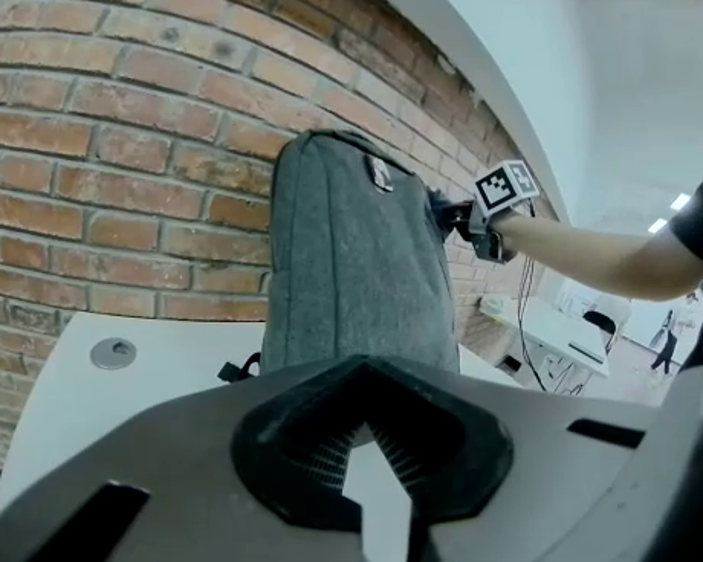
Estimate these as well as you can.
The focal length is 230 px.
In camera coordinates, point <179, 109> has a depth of 221 mm.
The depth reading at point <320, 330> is 198 mm.
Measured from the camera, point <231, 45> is 206 mm away.
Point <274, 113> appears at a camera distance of 290 mm.
